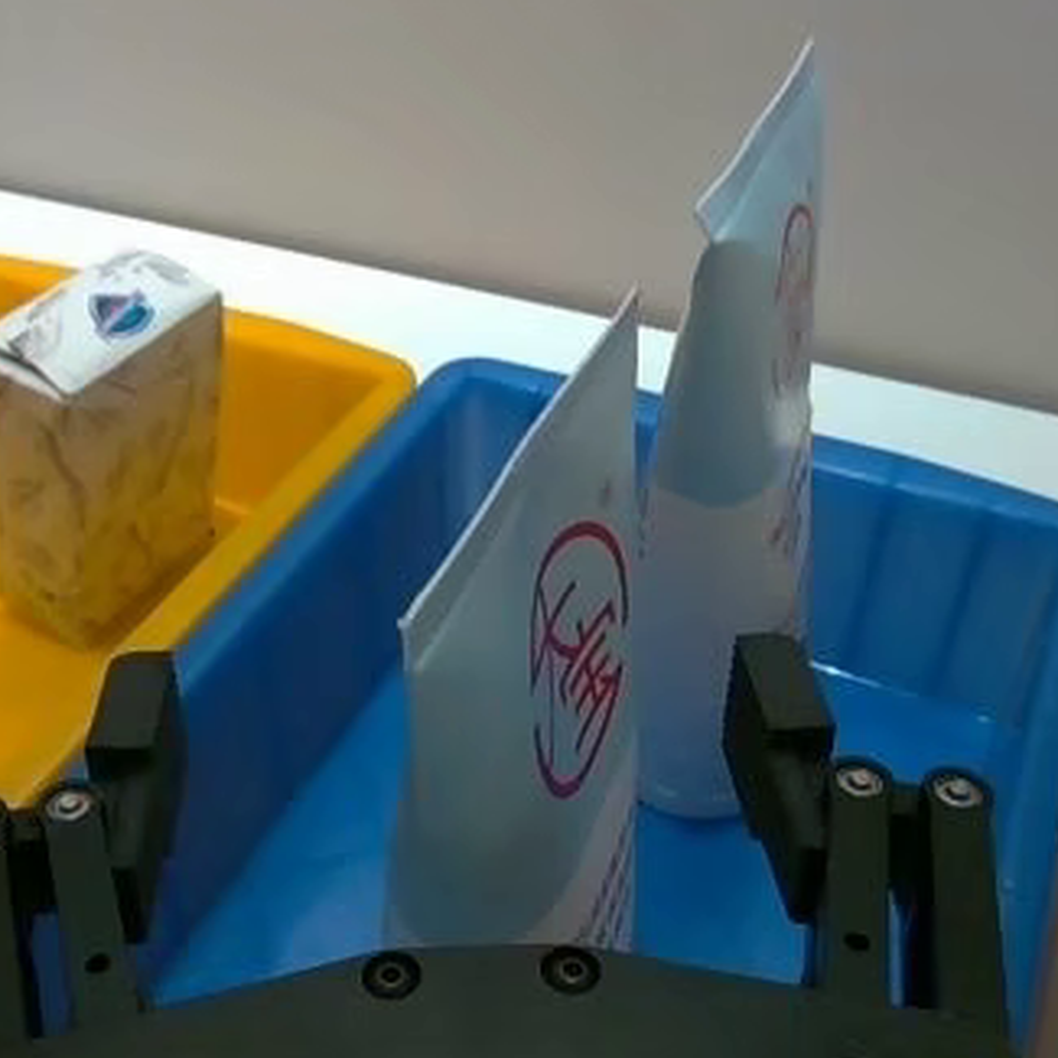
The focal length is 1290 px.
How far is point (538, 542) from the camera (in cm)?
16.3
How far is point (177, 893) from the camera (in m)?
0.28
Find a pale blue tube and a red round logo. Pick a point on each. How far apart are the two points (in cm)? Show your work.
Pale blue tube: pixel (740, 411), depth ≈ 22.3 cm
Red round logo: pixel (545, 675), depth ≈ 16.4 cm
Difference across the image ≈ 5.7 cm
Depth difference = 22.3 − 16.4 = 5.9 cm
Straight-line distance = √(difference across the image² + depth difference²) = √(5.7² + 5.9²) = 8.2 cm
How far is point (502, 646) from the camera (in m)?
0.16
